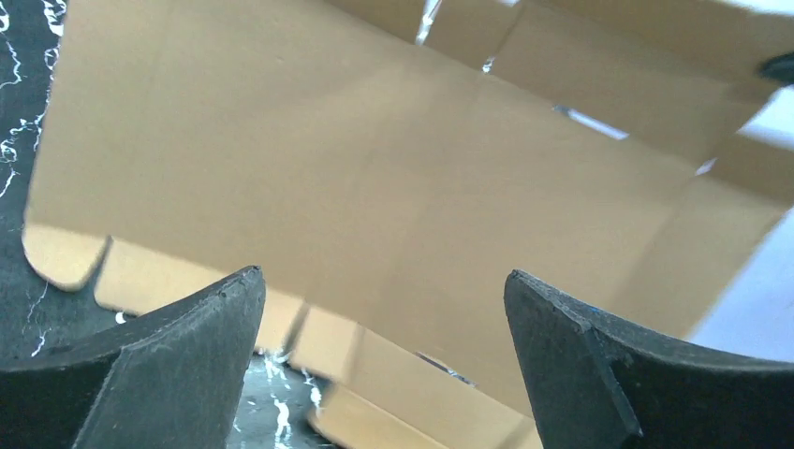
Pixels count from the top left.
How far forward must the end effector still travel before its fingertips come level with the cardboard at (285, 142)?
197 millimetres more.
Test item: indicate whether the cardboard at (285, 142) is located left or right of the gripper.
Hmm, left.
